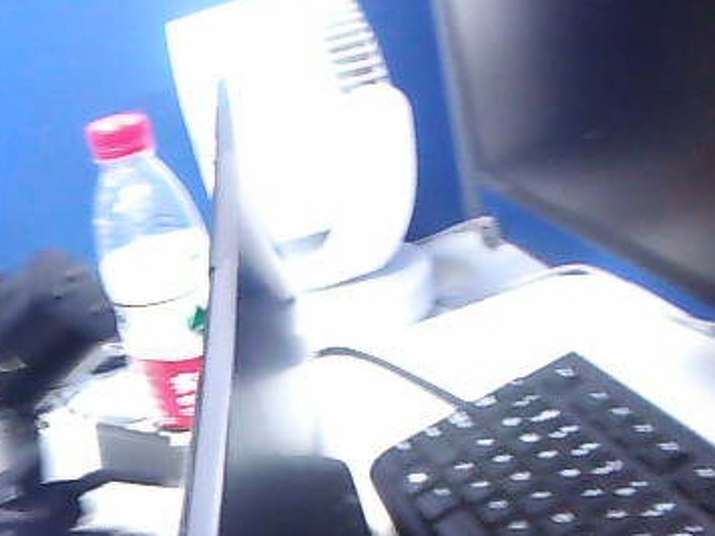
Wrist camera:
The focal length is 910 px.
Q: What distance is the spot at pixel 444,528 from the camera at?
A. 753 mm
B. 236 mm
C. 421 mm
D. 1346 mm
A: C
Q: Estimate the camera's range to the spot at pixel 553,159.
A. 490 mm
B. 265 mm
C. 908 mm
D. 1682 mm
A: A
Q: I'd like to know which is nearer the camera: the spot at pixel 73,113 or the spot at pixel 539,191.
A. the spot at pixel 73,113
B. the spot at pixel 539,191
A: B
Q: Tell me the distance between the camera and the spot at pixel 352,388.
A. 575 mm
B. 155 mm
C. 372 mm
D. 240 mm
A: A
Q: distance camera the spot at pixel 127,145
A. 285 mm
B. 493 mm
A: B
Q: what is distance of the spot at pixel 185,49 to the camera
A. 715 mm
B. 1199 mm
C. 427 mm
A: A
